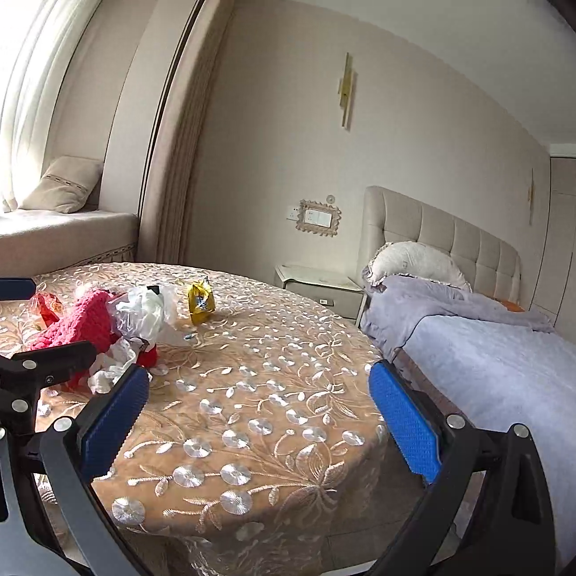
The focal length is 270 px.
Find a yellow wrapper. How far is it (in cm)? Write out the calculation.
Pixel: (201, 302)
Edge pixels: (197, 282), (204, 320)
Apparent span = √((204 - 197)² + (320 - 282)²) = 39 px
Real span ≈ 6.8 cm
Depth = focal length · real span / apparent span = 270 · 6.8 / 39 = 47.1 cm
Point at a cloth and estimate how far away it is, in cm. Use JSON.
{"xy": [393, 313], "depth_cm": 112.5}
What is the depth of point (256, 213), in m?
1.596
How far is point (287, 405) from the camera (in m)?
0.294
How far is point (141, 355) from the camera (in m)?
0.304
